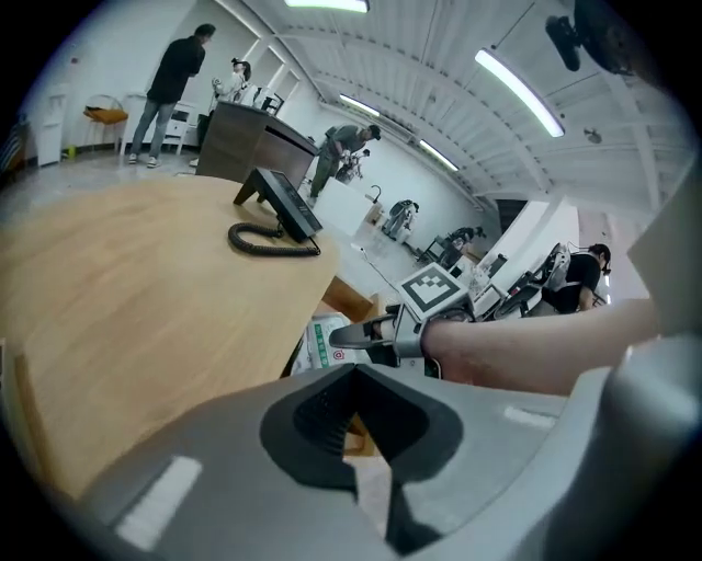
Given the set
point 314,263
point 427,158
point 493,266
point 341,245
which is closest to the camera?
point 314,263

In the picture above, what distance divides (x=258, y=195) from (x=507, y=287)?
9.739ft

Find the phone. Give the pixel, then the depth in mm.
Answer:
(281, 203), 305 mm

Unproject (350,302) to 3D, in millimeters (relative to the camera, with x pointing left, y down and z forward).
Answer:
(7, 55, 453)

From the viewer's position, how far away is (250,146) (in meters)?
0.643

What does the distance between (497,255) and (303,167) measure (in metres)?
3.427

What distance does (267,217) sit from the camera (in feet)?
1.173

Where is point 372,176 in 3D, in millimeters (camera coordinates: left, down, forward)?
(-571, -3125, 4356)

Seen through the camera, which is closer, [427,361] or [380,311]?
[427,361]

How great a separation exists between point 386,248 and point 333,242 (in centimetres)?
287.2

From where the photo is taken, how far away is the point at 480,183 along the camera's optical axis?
329.2cm

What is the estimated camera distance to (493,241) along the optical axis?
14.501 ft

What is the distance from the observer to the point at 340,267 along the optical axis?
1.422 meters

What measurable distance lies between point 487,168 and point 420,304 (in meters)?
4.754

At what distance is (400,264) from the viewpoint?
9.147 feet

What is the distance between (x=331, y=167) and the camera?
2.295m

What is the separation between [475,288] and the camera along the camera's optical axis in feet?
7.261

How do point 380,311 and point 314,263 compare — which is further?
point 380,311
